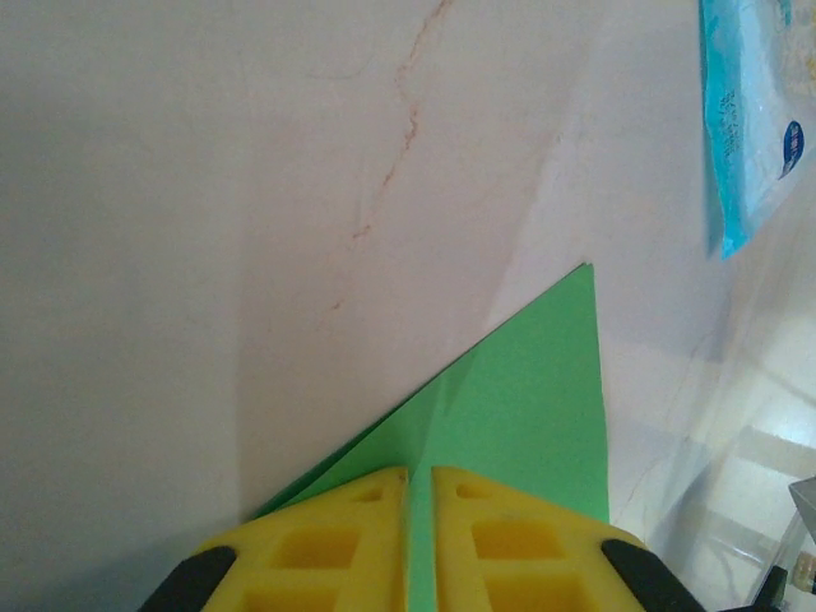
<question>is the thin bright green paper sheet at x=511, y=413 on the gripper's right side</question>
<answer>yes</answer>
<question>Does the TCP fall short of the thin bright green paper sheet after 6 centimetres along its heading?</question>
<answer>no</answer>
